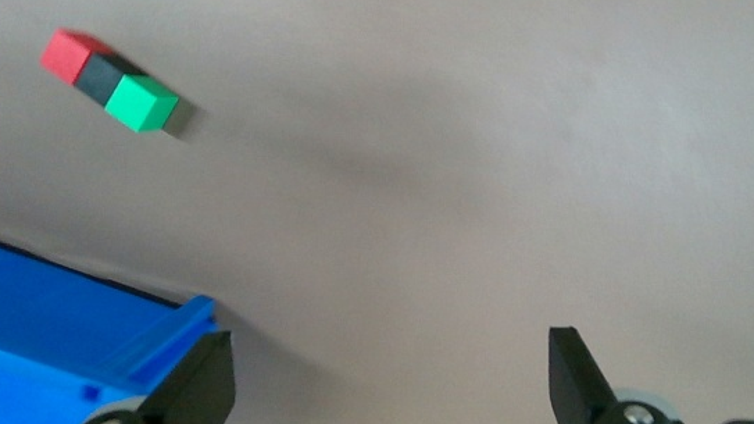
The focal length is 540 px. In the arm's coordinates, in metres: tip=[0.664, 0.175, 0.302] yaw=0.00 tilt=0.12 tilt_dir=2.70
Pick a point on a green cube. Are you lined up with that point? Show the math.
Green cube: at (140, 104)
Going straight down, the gripper lands at: (450, 188)
Error right in the image ~ -0.252 m
Error up in the image ~ 0.077 m
Image right, in the arm's axes = (cos(yaw), sin(yaw)) = (cos(0.00), sin(0.00)) = (1.000, 0.000)
Image up, in the arm's axes = (-sin(yaw), cos(yaw)) = (0.000, 1.000)
Move = error right * image right + error up * image up = -0.252 * (1.000, 0.000) + 0.077 * (0.000, 1.000) = (-0.252, 0.077) m
Target = tip + move = (0.664, 0.175) + (-0.252, 0.077) = (0.412, 0.252) m
Length of the move = sqrt((-0.252)**2 + 0.077**2) = 0.264 m
Lined up (within 0.02 m)? 0.264 >= 0.02, so no
